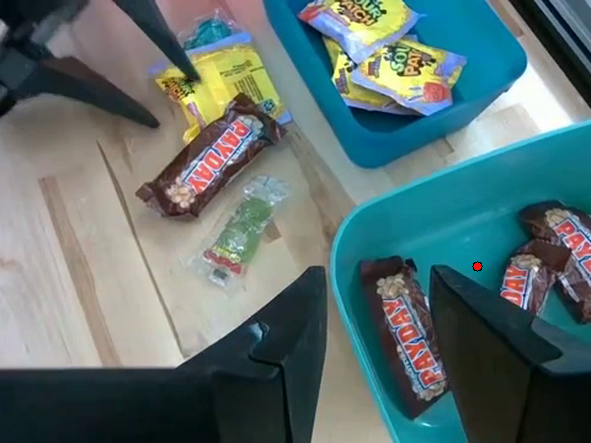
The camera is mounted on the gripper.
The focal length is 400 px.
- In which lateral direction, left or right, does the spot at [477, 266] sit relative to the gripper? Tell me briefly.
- Should be right.
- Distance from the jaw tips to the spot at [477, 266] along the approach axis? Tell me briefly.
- 15.2 centimetres forward.
